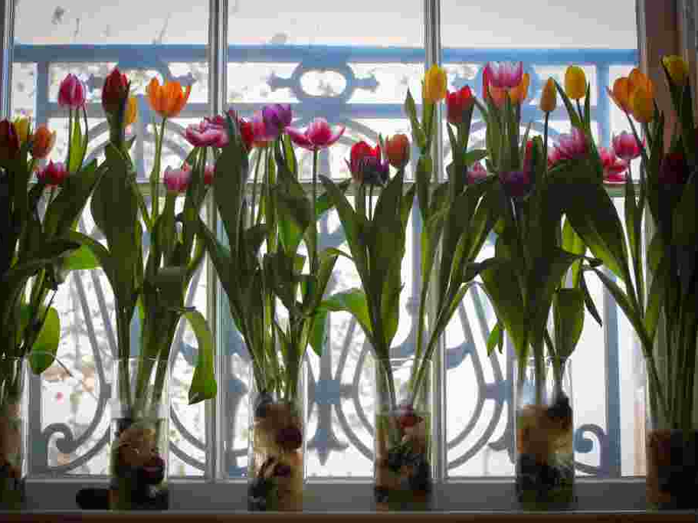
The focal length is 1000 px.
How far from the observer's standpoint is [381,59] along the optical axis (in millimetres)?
1721

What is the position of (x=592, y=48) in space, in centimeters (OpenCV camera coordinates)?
(42, -37, 173)

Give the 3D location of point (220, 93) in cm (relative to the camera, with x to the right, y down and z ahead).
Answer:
(-21, -28, 167)

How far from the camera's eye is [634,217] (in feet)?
4.91

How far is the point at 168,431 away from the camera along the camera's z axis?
4.79 ft

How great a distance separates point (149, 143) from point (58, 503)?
0.60 metres

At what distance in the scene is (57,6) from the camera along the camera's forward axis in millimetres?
1736

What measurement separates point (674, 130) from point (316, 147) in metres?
0.55

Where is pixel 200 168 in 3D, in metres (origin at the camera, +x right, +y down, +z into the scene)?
(-0.22, -0.14, 1.50)

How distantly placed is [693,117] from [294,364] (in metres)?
0.69

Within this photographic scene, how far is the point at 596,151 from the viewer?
148cm

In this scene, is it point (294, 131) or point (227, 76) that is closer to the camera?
point (294, 131)

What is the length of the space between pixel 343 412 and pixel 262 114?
1.64 ft

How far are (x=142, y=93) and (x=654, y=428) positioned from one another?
987mm

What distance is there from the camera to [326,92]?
1709 mm

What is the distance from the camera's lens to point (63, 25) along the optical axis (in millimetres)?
1730

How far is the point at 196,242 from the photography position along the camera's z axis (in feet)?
4.94

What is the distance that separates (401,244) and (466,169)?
5.7 inches

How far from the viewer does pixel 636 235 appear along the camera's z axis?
58.8 inches
